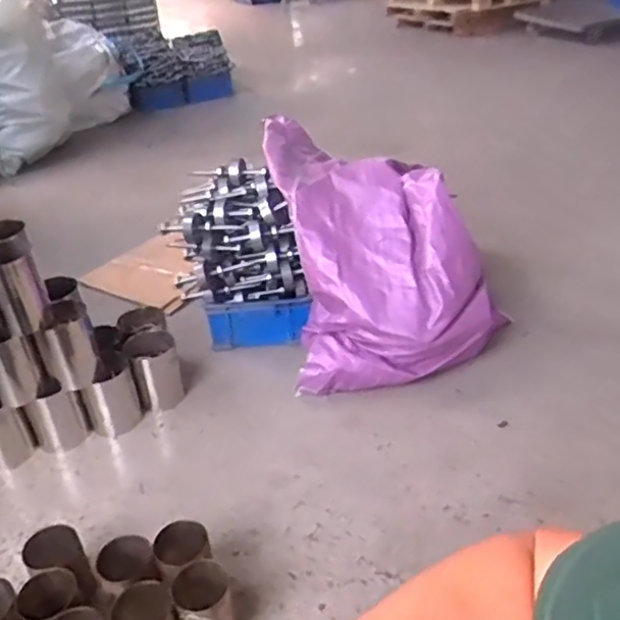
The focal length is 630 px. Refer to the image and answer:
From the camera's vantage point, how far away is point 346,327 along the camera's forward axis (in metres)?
1.475

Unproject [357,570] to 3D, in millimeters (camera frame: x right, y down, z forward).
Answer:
(85, 465, 1126)

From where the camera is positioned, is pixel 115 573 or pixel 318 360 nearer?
pixel 115 573

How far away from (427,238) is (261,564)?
780 mm

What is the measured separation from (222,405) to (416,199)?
0.680 m

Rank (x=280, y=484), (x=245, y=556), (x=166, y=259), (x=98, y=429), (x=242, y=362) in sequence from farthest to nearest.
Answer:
(x=166, y=259), (x=242, y=362), (x=98, y=429), (x=280, y=484), (x=245, y=556)

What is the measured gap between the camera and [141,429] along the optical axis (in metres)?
1.489

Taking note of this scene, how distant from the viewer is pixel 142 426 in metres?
1.494

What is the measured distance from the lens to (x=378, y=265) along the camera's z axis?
148.2 centimetres

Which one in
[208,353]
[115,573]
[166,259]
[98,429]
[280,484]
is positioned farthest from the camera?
[166,259]

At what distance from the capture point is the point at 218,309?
1.681 meters

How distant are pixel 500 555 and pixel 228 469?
3.018 ft

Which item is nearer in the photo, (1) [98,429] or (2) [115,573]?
(2) [115,573]

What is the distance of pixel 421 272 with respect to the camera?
4.763 ft

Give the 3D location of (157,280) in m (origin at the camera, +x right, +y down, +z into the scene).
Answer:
(-0.479, -0.091, 1.983)

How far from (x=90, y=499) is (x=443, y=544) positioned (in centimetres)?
71.3

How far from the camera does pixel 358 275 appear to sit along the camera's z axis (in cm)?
148.4

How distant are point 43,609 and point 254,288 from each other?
0.910 metres

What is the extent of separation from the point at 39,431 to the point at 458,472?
36.72 inches

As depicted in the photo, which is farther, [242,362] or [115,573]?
[242,362]

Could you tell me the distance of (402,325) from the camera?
1.447 meters

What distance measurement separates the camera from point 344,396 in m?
1.513

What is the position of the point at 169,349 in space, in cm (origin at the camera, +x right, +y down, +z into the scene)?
(-34.6, 9.7, 155.7)
